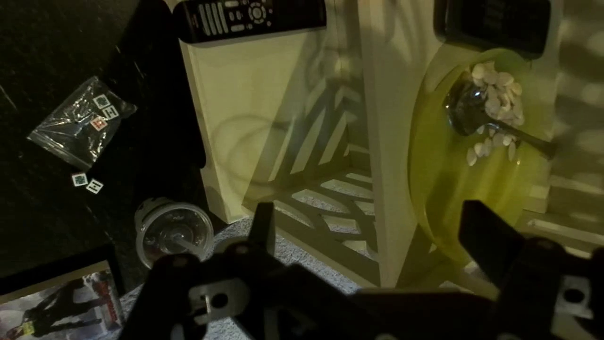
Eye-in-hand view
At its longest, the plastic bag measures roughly 11.7 cm.
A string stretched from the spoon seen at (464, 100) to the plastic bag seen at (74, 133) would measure 49.7 cm.
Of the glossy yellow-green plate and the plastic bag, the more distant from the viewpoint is the plastic bag.
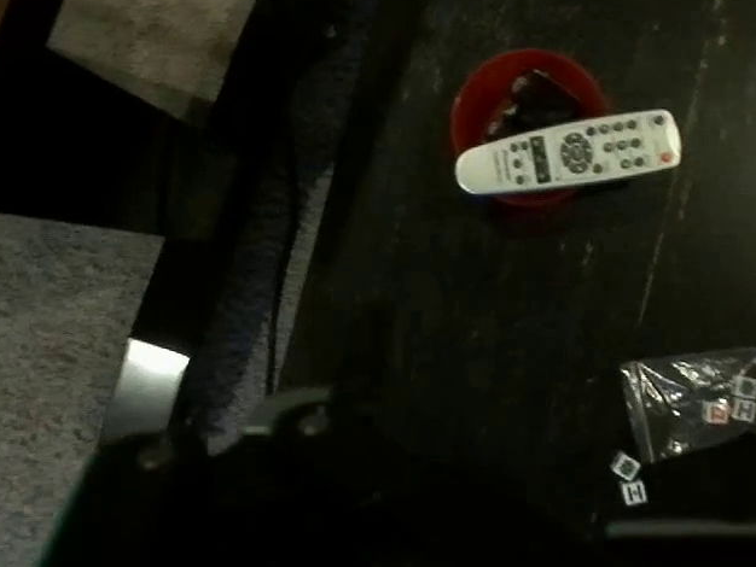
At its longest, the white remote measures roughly 16.0 cm.
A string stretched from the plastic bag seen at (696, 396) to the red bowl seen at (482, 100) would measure 28.9 cm.
